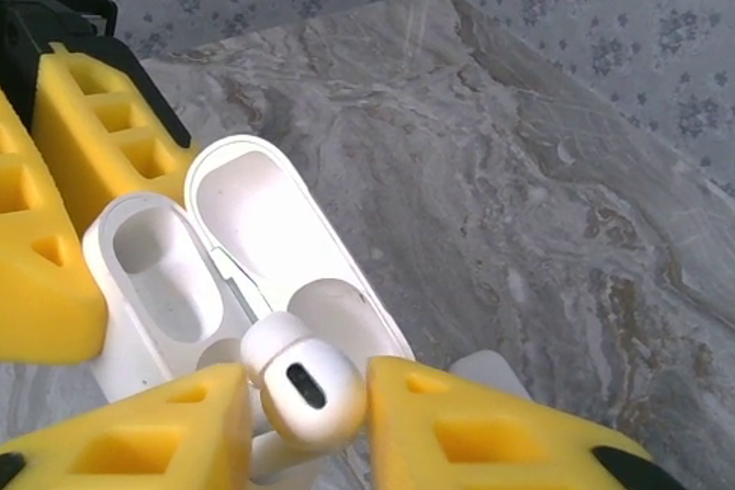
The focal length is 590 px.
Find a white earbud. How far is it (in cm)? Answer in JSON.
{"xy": [306, 393], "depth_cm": 8.5}
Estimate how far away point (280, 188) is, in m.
0.110
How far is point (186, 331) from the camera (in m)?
0.101
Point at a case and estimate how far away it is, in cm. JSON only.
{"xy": [155, 269], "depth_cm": 10.8}
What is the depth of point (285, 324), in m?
0.094
